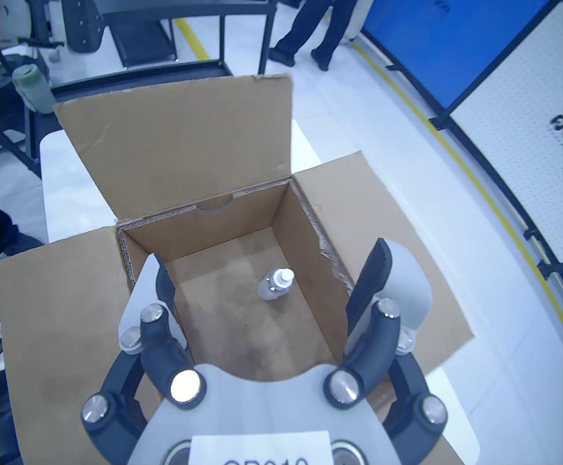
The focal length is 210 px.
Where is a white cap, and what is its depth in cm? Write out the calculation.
Location: (282, 278)
Edge pixels: (272, 278), (294, 278)
Span in the image = 294 - 272 = 22 px
True span ≈ 2.9 cm
Distance from the camera = focal length * true span / span in the image = 210 * 2.9 / 22 = 27.7 cm
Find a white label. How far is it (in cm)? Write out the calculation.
Location: (288, 448)
Edge pixels: (190, 448), (330, 448)
Span in the image = 330 - 190 = 140 px
True span ≈ 3.2 cm
Distance from the camera = focal length * true span / span in the image = 210 * 3.2 / 140 = 4.8 cm
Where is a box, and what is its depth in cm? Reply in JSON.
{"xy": [190, 164], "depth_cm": 23.0}
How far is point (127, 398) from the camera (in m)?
0.07
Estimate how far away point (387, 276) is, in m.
0.08
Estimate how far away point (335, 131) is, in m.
1.48
